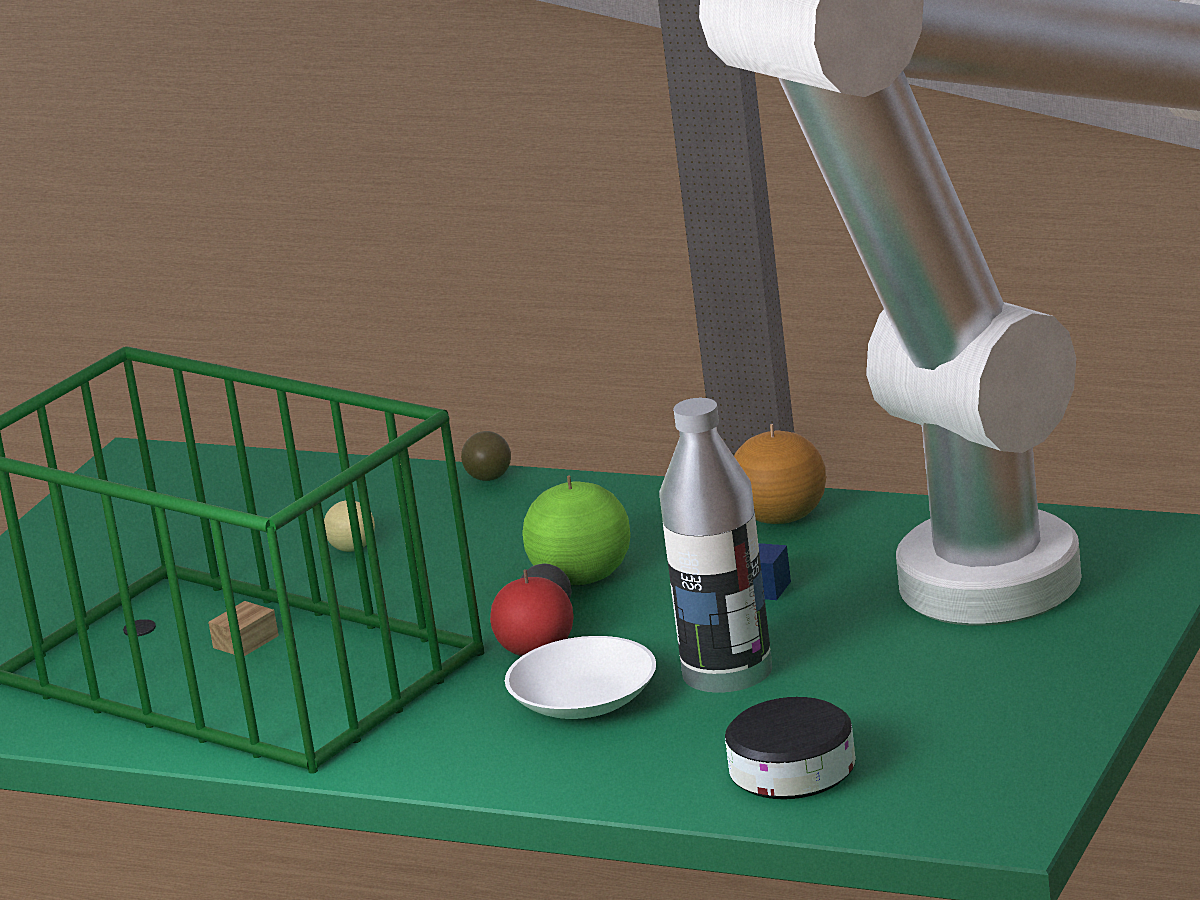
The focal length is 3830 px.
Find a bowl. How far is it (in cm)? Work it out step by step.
Position in the image: (581, 676)
Opposite edges: (507, 688), (655, 667)
Size in pixels = √((655 − 507)² + (688 − 667)²) = 149 px
True size ≈ 10.5 cm
Distance = focal length × true size ÷ size in pixels = 3830 × 10.5 ÷ 149 = 269.9 cm
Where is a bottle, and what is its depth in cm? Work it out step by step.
Position in the image: (713, 558)
Opposite edges: (694, 398), (729, 691)
Size in pixels = √((729 − 694)² + (691 − 398)²) = 295 px
True size ≈ 21.2 cm
Distance = focal length × true size ÷ size in pixels = 3830 × 21.2 ÷ 295 = 275.2 cm
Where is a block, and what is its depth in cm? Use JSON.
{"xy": [251, 627], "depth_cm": 282.2}
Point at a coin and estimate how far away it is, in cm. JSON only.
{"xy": [142, 627], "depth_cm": 288.2}
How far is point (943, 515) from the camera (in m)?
2.730
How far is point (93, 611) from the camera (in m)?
2.897
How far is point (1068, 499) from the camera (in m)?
4.498
